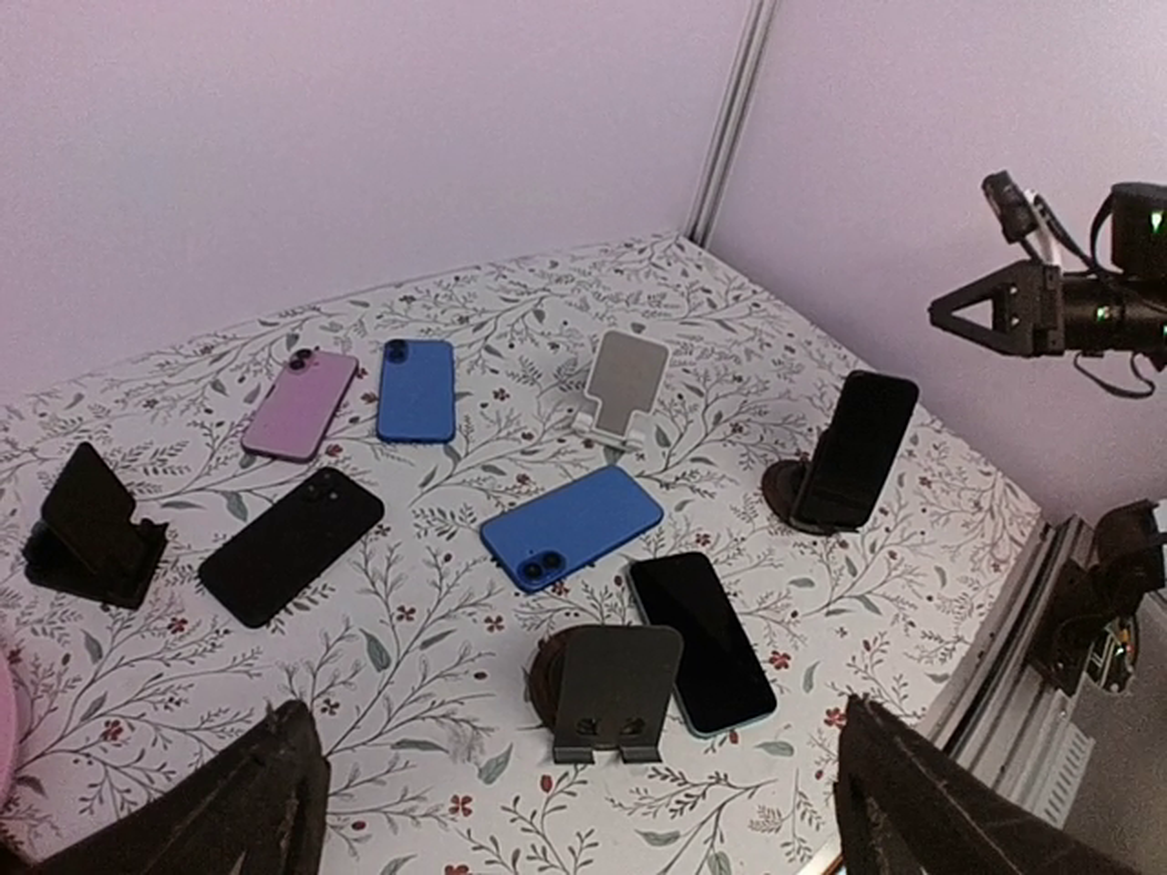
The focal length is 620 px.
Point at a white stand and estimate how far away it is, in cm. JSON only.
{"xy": [629, 365], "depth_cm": 54.9}
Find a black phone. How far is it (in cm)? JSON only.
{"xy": [722, 684], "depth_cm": 40.3}
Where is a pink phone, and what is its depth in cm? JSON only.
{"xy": [289, 423], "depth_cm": 50.8}
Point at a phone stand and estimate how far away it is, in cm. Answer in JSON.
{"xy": [86, 551], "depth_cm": 31.5}
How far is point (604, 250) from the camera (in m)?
0.88
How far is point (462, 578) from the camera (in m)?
0.44
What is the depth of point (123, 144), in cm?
41.2
